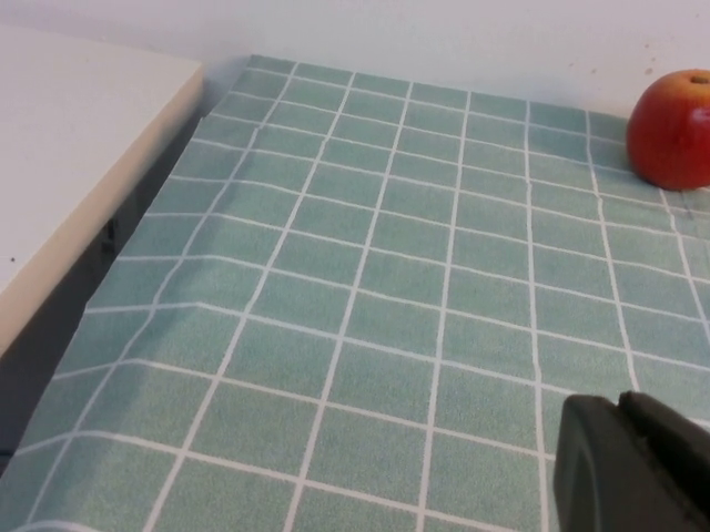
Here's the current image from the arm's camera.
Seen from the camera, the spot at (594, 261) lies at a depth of 16.5 inches.
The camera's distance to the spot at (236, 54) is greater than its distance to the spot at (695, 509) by 20.5 inches.
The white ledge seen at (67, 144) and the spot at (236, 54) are 8.3 inches apart.
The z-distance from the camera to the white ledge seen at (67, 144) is 17.5 inches.
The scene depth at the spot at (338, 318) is 13.6 inches.
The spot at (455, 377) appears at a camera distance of 12.7 inches.
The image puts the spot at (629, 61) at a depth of 22.2 inches.
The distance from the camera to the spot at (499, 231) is 16.9 inches.
